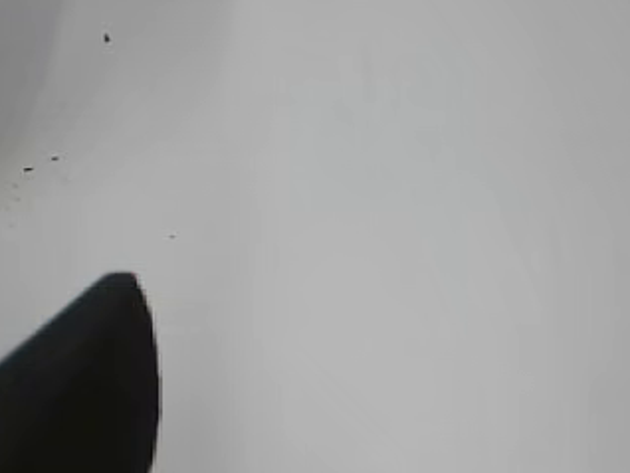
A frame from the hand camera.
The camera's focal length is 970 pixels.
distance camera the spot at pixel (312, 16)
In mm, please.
Relative to the camera, the spot at pixel (312, 16) sits at a depth of 417 mm.
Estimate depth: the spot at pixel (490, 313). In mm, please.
Relative to the camera, the spot at pixel (490, 313) sits at a depth of 338 mm.
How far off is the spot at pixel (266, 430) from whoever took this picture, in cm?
Relative to the camera, the spot at pixel (266, 430) sits at a depth of 34 cm.
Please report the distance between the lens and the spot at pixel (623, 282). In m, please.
Looking through the camera, the spot at pixel (623, 282) is about 0.33 m away.
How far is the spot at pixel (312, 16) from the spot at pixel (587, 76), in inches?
From the spot at pixel (312, 16) to the spot at pixel (587, 76) it is 5 in.
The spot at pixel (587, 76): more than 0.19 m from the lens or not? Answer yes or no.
Yes
